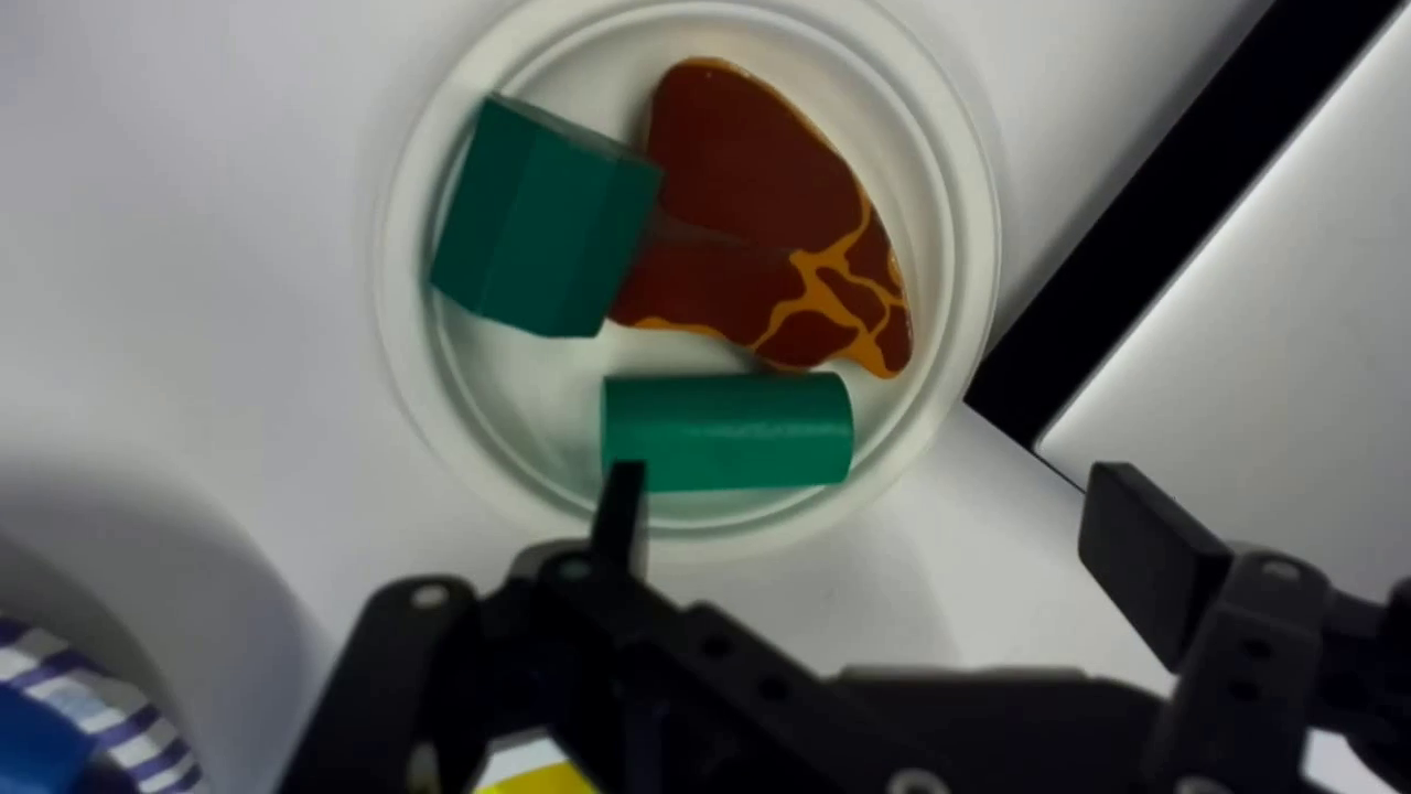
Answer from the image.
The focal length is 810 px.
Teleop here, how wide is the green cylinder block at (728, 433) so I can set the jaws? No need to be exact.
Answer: Probably around 30 millimetres.
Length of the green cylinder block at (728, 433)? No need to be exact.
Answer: Around 64 millimetres long.
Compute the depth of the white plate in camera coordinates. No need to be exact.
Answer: 189 millimetres.
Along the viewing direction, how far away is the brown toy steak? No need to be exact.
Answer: That's 196 millimetres.
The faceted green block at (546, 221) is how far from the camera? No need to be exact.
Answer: Estimated at 167 millimetres.
